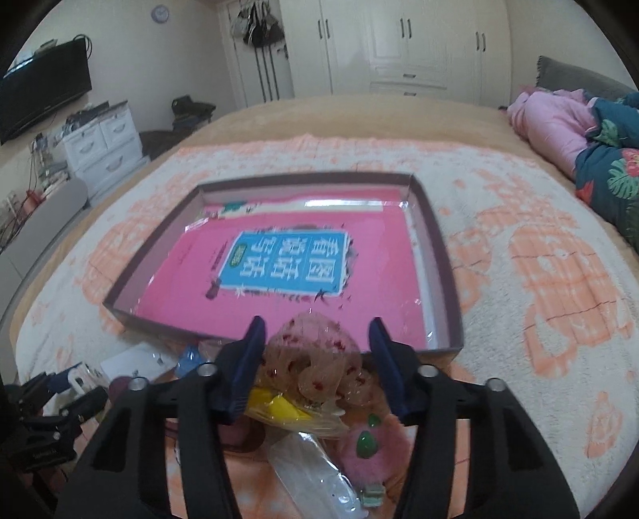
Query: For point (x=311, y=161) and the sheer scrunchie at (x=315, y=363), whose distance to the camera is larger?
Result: point (x=311, y=161)
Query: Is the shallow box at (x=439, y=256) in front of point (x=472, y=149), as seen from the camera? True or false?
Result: true
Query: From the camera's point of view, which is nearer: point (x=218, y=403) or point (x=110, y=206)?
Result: point (x=218, y=403)
